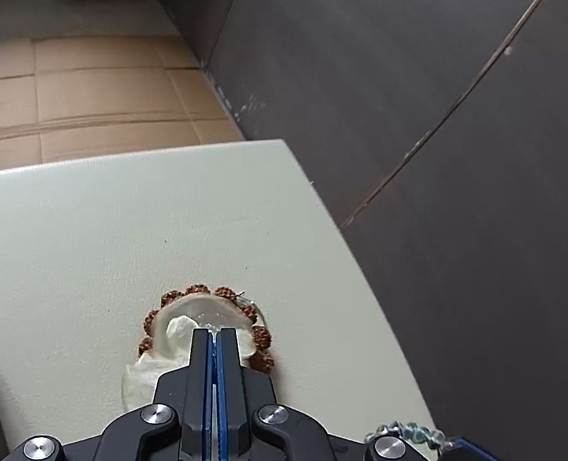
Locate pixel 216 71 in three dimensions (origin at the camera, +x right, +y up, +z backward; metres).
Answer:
(-0.201, 0.513, -1.121)

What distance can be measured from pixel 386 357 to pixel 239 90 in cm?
92.6

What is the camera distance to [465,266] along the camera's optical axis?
1.964 feet

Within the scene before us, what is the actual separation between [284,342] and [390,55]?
59.2 cm

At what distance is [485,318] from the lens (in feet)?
1.877

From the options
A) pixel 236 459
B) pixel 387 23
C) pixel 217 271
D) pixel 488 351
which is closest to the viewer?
pixel 236 459

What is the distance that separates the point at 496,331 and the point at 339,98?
0.547 m

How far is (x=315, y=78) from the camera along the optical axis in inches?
31.53

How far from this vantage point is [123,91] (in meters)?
0.969

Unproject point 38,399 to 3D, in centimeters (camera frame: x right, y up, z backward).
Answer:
(-13.7, -9.9, -16.6)

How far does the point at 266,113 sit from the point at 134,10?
85.0 centimetres

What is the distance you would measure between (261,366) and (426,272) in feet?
1.705

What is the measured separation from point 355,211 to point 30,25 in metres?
1.249

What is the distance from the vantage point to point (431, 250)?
650 mm

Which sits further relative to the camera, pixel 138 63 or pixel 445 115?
pixel 138 63

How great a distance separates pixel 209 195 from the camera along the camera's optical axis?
0.305 m

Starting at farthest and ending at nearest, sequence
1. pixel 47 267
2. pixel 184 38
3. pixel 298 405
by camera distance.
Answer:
1. pixel 184 38
2. pixel 298 405
3. pixel 47 267

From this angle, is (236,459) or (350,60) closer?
(236,459)

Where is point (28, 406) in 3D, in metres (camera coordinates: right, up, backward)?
(-0.141, -0.103, -0.161)

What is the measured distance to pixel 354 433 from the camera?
244 mm

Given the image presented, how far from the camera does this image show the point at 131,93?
3.199 ft

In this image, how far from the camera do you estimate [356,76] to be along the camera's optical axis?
0.713 metres

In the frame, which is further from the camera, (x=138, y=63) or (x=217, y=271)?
(x=138, y=63)
